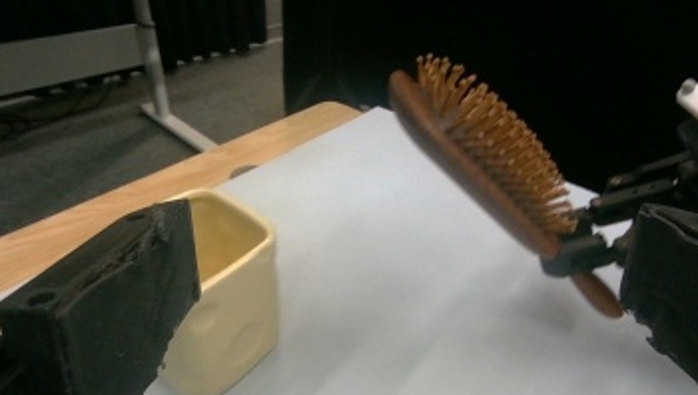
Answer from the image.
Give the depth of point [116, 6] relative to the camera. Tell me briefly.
From where the picture was taken, point [116, 6] is about 163.8 cm away.
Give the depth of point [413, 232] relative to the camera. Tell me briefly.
From where the picture was taken, point [413, 232] is about 44.6 cm away.
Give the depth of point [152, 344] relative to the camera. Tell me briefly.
From where the picture was taken, point [152, 344] is about 7.6 cm away.
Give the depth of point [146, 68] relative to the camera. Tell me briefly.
From where the picture was taken, point [146, 68] is about 166.3 cm away.
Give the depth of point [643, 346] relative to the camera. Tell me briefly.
From where the picture was taken, point [643, 346] is about 34.8 cm away.
